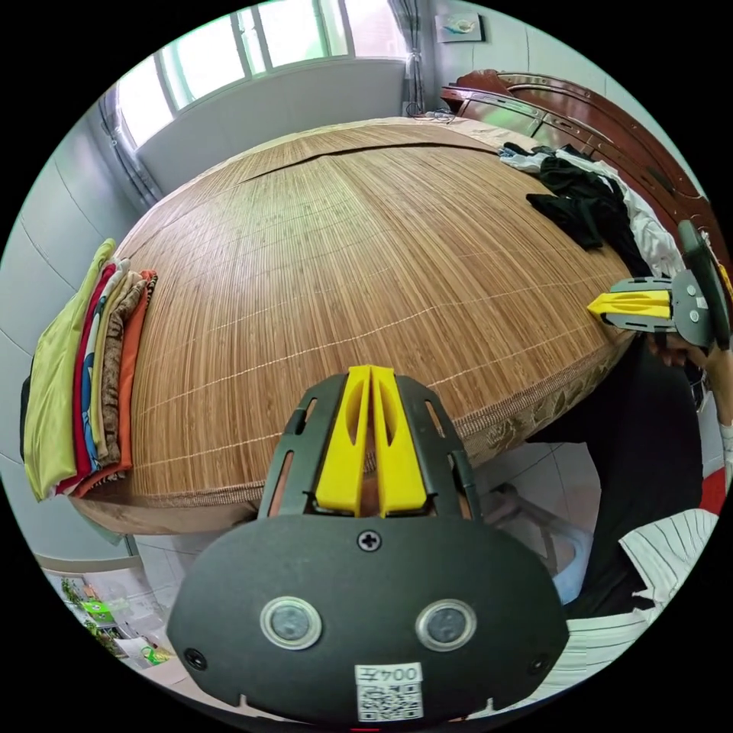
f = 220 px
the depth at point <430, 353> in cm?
Approximately 25.9cm.
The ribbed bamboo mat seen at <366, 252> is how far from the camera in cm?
Its depth is about 34.3cm.
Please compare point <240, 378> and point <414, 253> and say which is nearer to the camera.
Point <240, 378> is closest.
